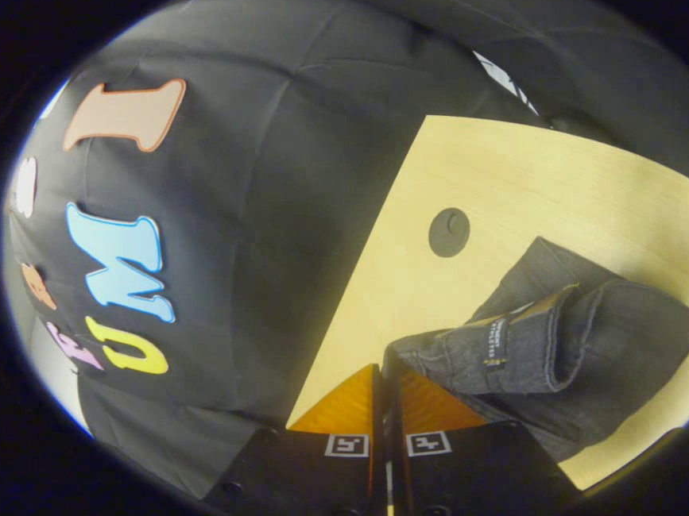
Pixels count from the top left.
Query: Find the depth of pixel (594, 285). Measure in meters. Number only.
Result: 0.117
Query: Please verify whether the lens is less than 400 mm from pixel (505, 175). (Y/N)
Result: Y
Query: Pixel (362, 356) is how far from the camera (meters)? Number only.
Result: 0.397
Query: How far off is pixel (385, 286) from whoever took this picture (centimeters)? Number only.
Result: 37.1
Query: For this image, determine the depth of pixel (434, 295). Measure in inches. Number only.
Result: 10.9
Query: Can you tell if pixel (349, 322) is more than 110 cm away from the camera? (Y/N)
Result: N
